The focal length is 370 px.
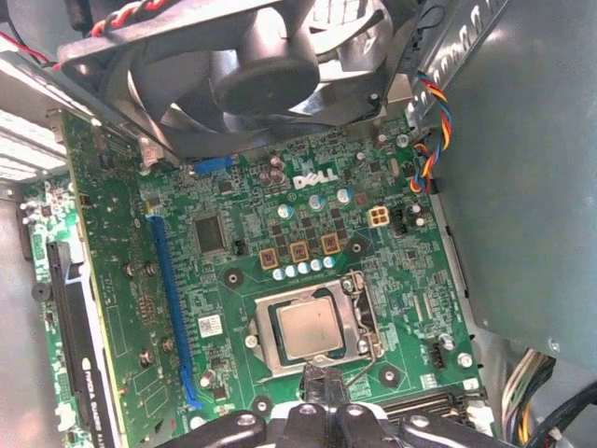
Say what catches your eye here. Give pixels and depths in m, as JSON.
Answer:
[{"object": "large black fan", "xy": [251, 70], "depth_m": 0.112}, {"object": "green motherboard", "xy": [279, 225], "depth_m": 0.222}, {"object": "cpu", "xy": [308, 328], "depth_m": 0.209}]

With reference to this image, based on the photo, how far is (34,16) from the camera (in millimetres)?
101

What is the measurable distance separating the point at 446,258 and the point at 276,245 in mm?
101

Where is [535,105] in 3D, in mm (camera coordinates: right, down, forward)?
(80, -41, 123)

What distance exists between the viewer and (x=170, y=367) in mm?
193

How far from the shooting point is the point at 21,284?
8.77 inches

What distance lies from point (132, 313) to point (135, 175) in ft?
0.269

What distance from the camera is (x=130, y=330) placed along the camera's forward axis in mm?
165

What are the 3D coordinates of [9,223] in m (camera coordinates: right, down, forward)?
(-0.178, -0.003, 0.225)

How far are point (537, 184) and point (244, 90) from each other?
0.357 feet

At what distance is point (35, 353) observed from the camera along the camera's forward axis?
0.718 ft

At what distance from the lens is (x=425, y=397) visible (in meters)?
0.206

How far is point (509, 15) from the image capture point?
0.125 m

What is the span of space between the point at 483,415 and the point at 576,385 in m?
0.073

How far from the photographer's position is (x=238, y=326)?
0.218m

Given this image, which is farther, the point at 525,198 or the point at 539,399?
the point at 539,399

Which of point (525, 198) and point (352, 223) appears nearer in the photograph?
point (525, 198)

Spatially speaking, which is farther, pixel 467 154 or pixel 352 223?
pixel 352 223
